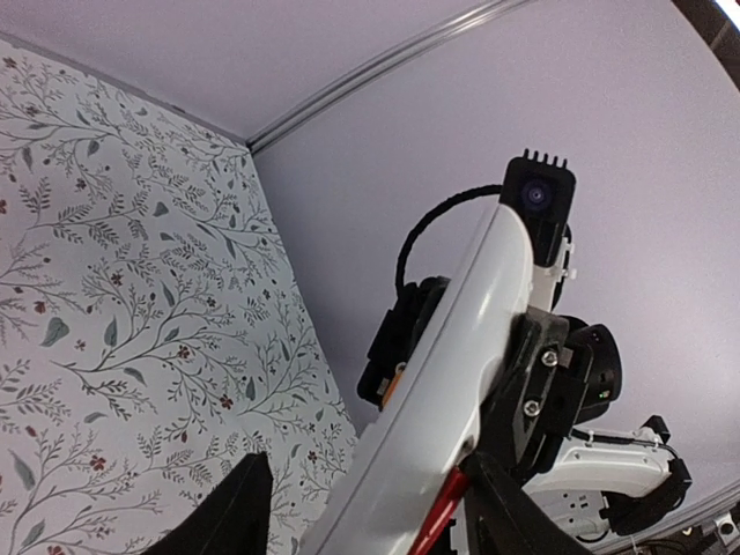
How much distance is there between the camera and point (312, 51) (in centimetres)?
61.2

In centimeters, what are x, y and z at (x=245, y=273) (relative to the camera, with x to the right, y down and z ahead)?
(-17.8, 0.3, 56.0)

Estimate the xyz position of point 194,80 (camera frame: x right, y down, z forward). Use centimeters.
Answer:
(-28.0, -31.1, 55.0)

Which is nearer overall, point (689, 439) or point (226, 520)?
point (226, 520)

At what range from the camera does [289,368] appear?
1.823ft

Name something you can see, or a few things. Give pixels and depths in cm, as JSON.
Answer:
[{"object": "red battery", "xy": [439, 523], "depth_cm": 8.1}, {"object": "remote", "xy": [463, 370], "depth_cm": 8.1}]

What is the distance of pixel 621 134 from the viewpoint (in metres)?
0.565

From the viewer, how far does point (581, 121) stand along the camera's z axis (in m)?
0.591

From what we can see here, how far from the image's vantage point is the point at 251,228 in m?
0.631

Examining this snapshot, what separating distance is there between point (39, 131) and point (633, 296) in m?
0.851

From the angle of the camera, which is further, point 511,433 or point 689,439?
point 689,439

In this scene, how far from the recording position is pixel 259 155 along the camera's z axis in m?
0.802

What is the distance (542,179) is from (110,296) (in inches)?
14.78

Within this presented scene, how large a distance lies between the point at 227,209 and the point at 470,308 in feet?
1.841

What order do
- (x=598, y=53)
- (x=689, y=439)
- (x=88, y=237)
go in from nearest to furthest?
1. (x=88, y=237)
2. (x=689, y=439)
3. (x=598, y=53)

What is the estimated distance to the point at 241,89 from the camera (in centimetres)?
62.5

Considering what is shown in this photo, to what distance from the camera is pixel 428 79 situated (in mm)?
687

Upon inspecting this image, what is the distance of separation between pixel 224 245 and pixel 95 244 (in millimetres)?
220
